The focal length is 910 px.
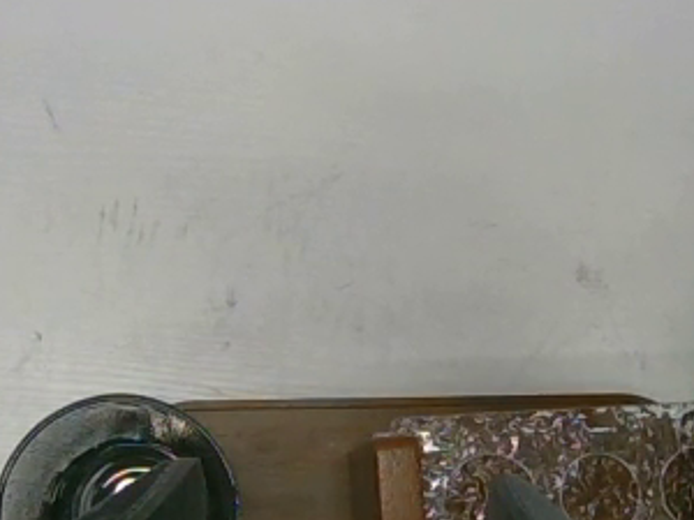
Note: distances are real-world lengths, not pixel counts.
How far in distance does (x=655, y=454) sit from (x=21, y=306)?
30.7 cm

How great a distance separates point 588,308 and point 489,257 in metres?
0.061

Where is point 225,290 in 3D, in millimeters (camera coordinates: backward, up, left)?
(-469, -16, 62)

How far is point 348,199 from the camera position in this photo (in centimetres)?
49.1

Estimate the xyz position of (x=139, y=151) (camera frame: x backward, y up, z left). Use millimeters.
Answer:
(-483, 55, 106)

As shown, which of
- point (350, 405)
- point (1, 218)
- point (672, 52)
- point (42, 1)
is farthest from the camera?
point (672, 52)

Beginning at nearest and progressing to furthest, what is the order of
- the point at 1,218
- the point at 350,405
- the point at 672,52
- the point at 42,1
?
1. the point at 350,405
2. the point at 1,218
3. the point at 42,1
4. the point at 672,52

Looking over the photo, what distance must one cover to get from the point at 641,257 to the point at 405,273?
13.4 cm

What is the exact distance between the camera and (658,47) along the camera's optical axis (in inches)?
21.30

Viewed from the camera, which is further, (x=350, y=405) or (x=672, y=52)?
(x=672, y=52)

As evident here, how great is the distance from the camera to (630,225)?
509 millimetres

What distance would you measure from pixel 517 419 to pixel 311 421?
0.104m

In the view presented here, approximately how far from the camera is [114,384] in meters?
0.449

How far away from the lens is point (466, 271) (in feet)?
1.605

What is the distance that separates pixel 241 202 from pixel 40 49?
130 millimetres

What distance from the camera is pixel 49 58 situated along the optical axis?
1.607 feet

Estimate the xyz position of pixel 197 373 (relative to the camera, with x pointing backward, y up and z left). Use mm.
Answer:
(-456, -57, 75)

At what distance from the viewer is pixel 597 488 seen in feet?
1.211

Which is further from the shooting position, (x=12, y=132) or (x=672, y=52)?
(x=672, y=52)

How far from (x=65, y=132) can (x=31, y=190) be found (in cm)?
3.5

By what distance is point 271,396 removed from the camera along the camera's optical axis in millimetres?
457

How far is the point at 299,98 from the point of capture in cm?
50.2
